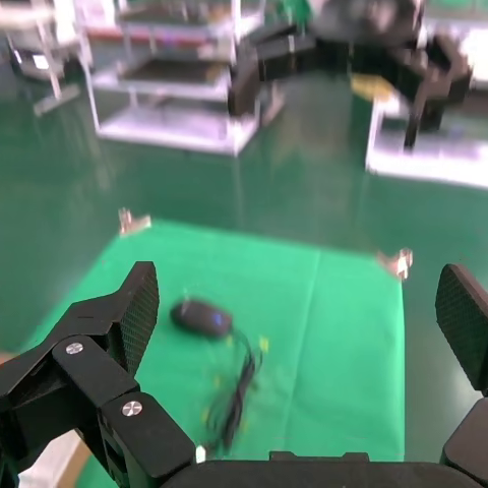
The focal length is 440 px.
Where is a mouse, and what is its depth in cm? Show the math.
Location: (201, 319)
Endpoints: (172, 308), (231, 328)
Size in pixels = sqrt((231 - 172)^2 + (328 - 308)^2) = 62 px
Real size: about 9.9 cm
Distance = focal length * real size / size in pixels = 440 * 9.9 / 62 = 70.3 cm
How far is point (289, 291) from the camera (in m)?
0.772
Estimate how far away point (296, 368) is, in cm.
64.8
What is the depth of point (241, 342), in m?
0.679
